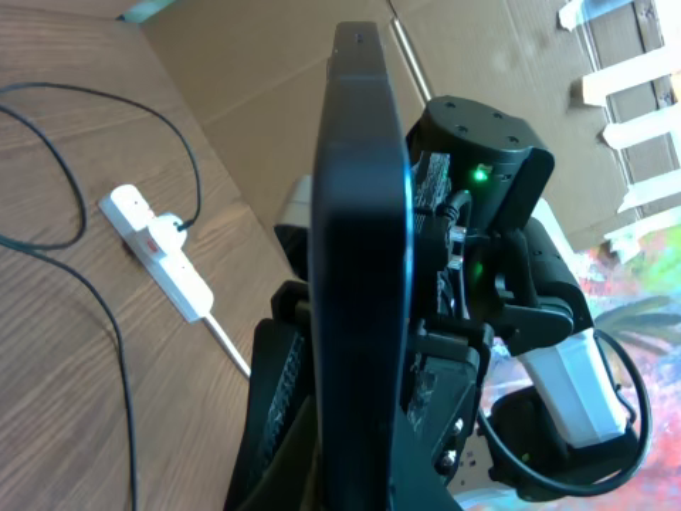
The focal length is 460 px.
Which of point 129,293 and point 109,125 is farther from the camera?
point 109,125

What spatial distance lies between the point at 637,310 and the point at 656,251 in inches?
5.71

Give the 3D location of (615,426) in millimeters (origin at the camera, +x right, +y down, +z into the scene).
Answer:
(180, 112, 290)

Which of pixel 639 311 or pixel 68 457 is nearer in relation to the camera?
pixel 68 457

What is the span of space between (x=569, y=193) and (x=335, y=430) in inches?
39.48

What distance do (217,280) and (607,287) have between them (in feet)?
2.75

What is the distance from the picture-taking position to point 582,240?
968 millimetres

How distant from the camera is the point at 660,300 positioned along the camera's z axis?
3.296 feet

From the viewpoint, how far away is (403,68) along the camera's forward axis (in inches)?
34.17

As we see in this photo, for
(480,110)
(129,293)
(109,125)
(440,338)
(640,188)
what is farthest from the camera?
(640,188)

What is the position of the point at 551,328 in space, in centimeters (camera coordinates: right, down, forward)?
(12.2, 4.2, 25.9)

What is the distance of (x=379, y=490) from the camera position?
2.61 inches

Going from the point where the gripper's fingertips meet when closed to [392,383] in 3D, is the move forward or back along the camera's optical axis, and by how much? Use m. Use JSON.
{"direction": "back", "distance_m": 0.038}

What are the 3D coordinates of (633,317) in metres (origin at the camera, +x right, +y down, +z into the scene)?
(0.680, 0.143, 1.028)

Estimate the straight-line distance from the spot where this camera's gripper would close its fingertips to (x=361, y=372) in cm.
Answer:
4.4

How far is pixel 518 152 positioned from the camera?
224 millimetres

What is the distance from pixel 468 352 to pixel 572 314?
110mm

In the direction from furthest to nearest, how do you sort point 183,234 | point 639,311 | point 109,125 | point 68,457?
point 639,311, point 109,125, point 183,234, point 68,457

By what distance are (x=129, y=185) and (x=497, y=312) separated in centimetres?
54.6

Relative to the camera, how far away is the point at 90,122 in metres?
0.65

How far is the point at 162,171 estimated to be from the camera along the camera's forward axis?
0.77m

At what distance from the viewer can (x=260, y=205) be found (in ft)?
3.30

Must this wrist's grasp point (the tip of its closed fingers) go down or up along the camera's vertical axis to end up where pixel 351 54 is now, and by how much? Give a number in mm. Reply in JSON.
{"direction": "up", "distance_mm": 72}

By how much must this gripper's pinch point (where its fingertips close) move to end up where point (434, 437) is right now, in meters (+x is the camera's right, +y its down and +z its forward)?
(0.031, 0.033, 0.072)

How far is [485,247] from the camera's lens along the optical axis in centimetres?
26.4

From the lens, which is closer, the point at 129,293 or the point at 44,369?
the point at 44,369

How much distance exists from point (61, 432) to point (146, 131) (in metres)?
0.50
